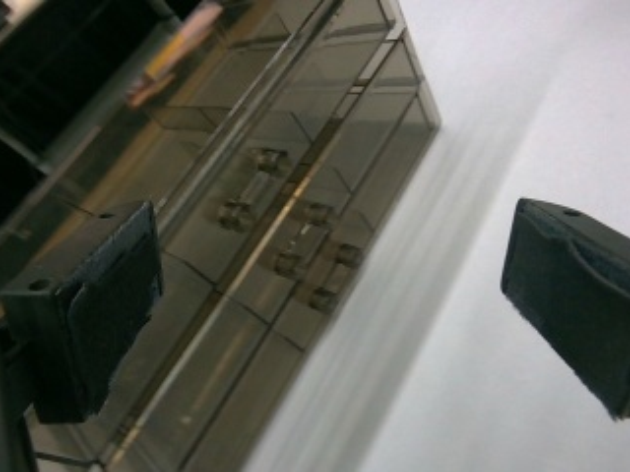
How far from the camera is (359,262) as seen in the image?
20.9 cm

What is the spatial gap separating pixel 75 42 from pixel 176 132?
5.169ft

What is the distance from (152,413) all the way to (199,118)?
14.9cm

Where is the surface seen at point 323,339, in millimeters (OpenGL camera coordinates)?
(4, -51, -211)

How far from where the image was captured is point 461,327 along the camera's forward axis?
0.182 metres

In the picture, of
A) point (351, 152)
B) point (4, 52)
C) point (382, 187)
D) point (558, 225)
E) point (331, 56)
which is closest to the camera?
point (558, 225)

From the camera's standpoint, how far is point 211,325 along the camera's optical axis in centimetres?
16.1

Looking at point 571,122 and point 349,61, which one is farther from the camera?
point 571,122

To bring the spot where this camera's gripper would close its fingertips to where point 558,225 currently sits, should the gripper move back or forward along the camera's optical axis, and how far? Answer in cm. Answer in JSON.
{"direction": "back", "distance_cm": 2.9}

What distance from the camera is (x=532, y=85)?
0.238 metres

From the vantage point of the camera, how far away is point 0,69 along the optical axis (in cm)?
97.7

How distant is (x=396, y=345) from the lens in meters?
0.191

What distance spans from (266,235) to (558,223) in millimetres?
110

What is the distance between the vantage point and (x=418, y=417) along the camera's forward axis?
0.170 metres

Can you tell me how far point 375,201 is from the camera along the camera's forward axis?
0.719 ft

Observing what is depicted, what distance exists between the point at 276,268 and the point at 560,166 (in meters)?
0.141

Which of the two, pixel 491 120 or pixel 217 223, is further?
pixel 491 120

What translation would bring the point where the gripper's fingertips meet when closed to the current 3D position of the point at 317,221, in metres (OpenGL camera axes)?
(-0.006, 0.008, -0.070)

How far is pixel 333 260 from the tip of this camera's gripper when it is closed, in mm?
93

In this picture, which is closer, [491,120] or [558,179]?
[558,179]

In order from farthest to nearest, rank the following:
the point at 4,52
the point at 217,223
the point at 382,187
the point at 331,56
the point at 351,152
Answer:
1. the point at 4,52
2. the point at 382,187
3. the point at 351,152
4. the point at 331,56
5. the point at 217,223

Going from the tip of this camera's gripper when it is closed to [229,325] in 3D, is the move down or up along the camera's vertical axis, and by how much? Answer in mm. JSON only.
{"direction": "down", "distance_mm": 33}

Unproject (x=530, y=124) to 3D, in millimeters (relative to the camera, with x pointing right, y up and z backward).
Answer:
(112, 58, -224)

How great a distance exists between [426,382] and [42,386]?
14.6cm

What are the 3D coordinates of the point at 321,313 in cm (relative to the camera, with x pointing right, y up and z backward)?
(0.3, -3.7, -20.6)

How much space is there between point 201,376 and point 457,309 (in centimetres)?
11.0

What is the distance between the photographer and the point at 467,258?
0.199 metres
